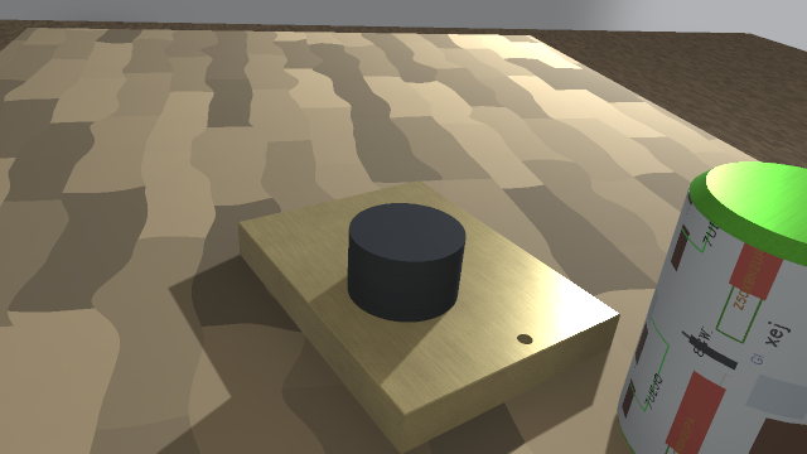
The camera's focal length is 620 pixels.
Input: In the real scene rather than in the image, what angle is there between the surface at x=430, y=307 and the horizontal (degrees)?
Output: around 90 deg
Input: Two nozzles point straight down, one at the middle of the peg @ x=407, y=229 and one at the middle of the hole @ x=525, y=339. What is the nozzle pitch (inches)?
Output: around 2.5 in
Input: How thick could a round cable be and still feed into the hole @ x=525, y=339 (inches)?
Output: around 0.3 in
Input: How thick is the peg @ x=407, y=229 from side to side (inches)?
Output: around 2.1 in
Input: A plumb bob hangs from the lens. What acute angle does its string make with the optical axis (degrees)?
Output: around 61 deg
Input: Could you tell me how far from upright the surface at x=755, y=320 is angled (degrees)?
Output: around 0 deg
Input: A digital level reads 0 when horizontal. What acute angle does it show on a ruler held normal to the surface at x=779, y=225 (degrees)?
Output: around 90 deg
